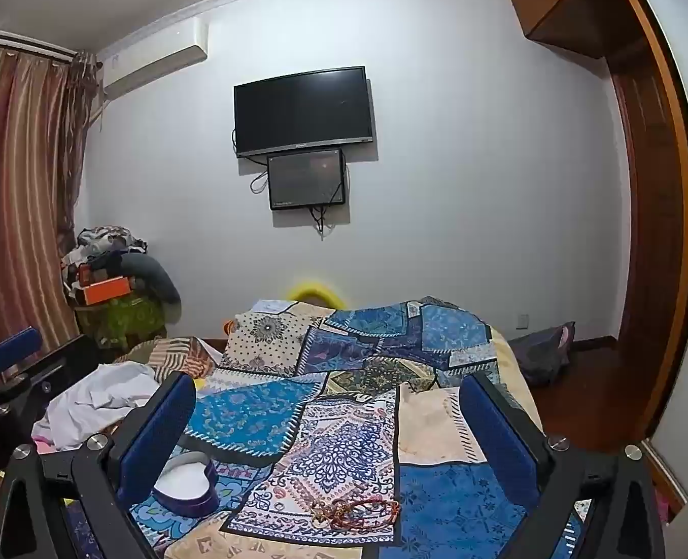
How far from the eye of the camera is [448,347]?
2.678 feet

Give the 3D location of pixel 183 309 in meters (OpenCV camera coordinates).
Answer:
(-1.037, 0.192, 1.839)

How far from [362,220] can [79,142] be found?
2162 mm

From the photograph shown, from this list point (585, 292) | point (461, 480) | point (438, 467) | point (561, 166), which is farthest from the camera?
point (585, 292)

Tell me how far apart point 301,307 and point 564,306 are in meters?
1.662

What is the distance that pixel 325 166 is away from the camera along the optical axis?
4.973ft

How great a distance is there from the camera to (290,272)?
1.734 metres

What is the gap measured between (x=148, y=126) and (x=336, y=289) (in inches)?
65.10

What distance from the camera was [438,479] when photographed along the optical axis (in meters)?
0.301

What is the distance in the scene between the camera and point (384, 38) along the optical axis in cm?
139.4

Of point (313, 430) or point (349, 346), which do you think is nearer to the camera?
point (313, 430)

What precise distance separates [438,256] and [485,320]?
48.5cm

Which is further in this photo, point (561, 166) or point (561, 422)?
point (561, 166)

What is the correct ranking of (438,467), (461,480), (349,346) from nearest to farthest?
(461,480) < (438,467) < (349,346)

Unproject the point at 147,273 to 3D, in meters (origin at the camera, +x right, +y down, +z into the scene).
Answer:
(-1.137, -0.044, 1.567)

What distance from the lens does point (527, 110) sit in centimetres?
140.6

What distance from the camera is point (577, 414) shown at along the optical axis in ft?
3.732

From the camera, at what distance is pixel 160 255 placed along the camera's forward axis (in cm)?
177.1

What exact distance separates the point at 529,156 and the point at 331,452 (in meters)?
1.805

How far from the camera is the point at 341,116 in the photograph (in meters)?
1.458

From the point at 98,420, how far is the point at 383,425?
78.6 centimetres

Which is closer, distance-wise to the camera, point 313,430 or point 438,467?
point 438,467

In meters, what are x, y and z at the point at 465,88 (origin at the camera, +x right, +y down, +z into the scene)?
(0.694, -1.066, 1.424)
